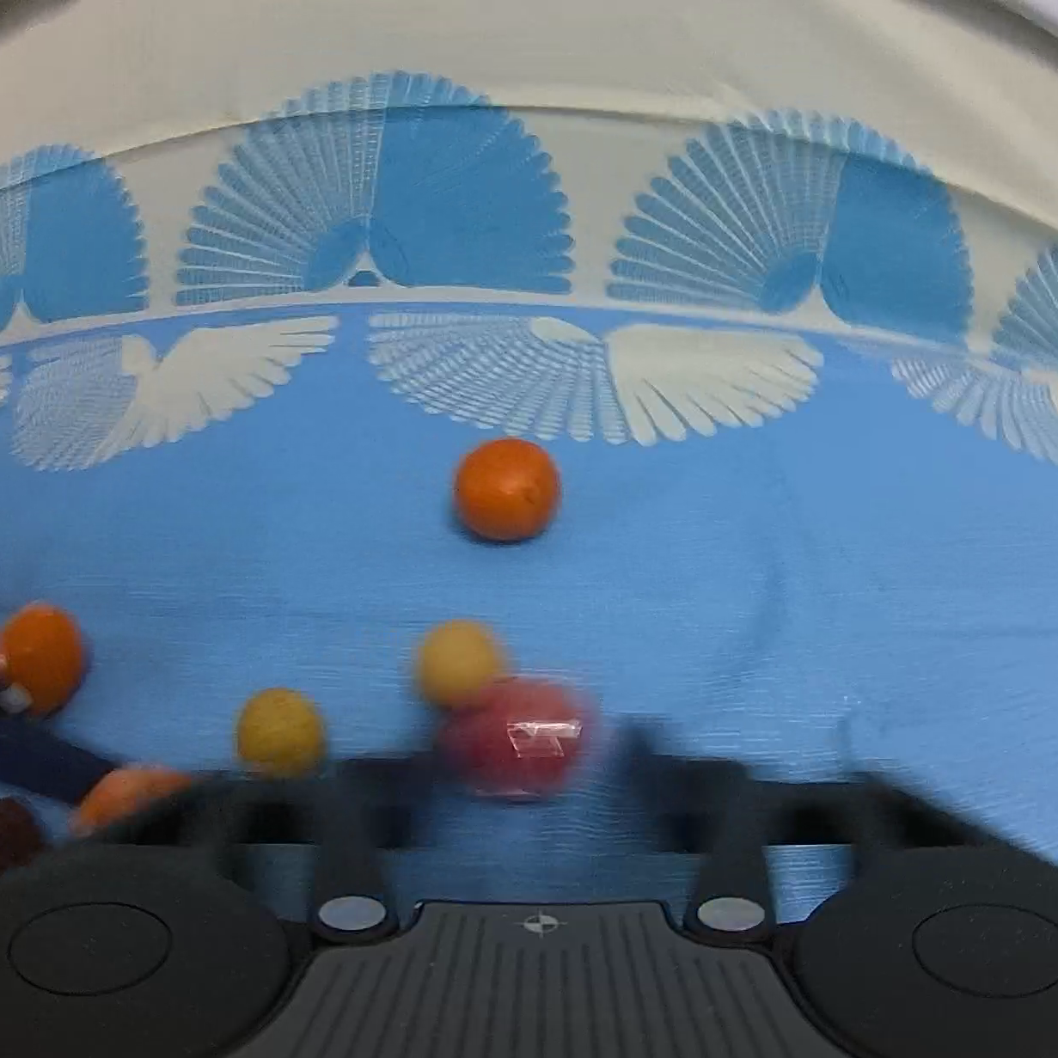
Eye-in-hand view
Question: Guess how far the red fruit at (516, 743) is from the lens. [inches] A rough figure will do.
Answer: 6 in.

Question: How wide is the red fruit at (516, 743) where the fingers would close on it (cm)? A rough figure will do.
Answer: 3 cm.

